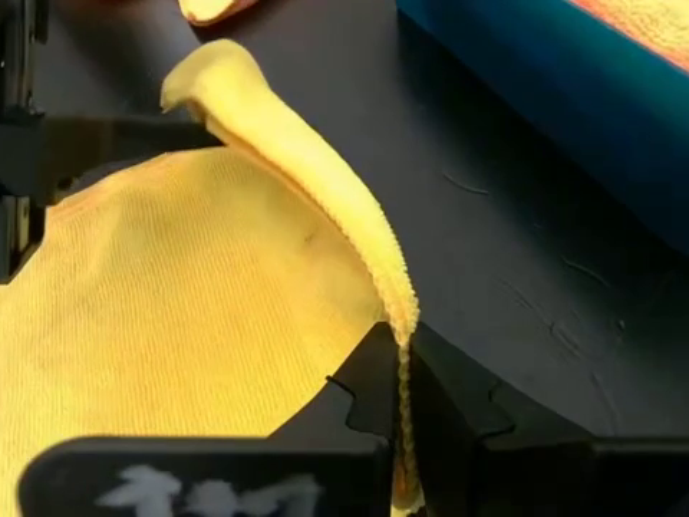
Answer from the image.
Prompt: I'd like to know the distance between point (114, 101) and point (63, 190). [cm] Format: JSON
Response: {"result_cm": 16.1}

Prompt: I'd like to know the distance between point (394, 351) and point (450, 374). [cm] Format: JSON
Response: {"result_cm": 1.4}

Prompt: I'd like to know the distance between point (425, 158) and point (22, 427). [cm] Format: JSON
Response: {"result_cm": 19.7}

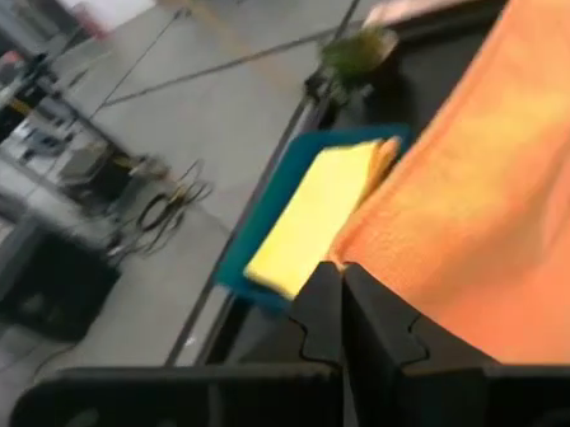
Prompt: I'd like to know the distance between point (163, 73) and point (29, 12). [cm] Format: JSON
Response: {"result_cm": 193.6}

Prompt: I'd like to know the distance between point (152, 328) and point (23, 203). [cm] Format: JSON
Response: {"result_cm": 116.8}

Prompt: I'd like to know the distance between point (73, 113) and point (250, 97). [cm] Format: JSON
Response: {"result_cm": 126.1}

